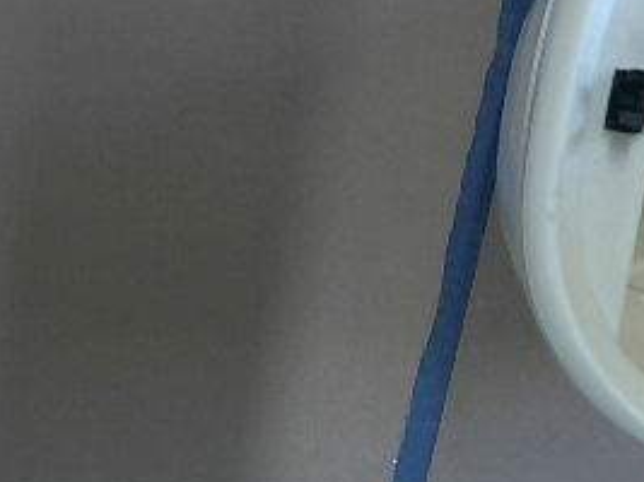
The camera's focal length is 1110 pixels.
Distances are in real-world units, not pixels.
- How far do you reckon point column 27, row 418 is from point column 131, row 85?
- ~0.110 m
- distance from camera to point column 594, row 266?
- ~0.207 m
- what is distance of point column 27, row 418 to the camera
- ~0.356 m
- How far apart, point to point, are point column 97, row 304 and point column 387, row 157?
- ~0.101 m
